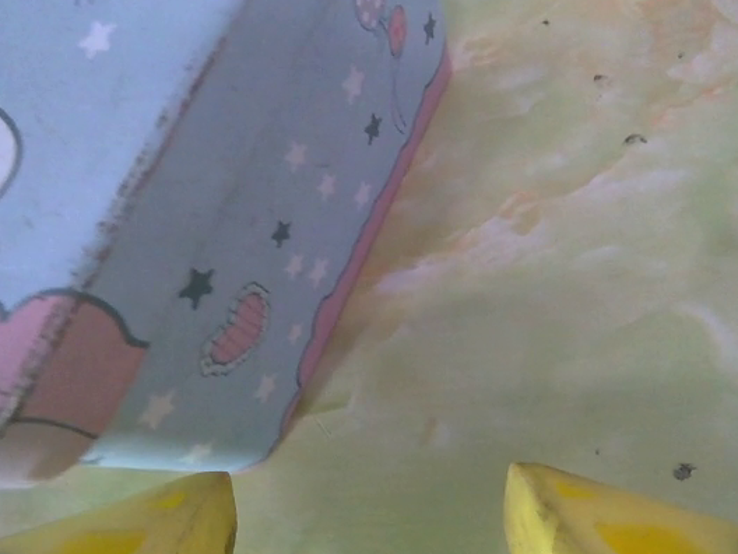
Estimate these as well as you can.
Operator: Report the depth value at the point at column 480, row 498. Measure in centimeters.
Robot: 10.9 centimeters.
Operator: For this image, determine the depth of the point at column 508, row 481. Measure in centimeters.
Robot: 9.1 centimeters.
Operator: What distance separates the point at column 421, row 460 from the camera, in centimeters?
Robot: 11.5 centimeters.
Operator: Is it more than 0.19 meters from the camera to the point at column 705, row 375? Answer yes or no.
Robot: No.
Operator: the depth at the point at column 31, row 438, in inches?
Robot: 2.4 inches.
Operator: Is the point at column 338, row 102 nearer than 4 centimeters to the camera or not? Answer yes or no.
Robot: No.
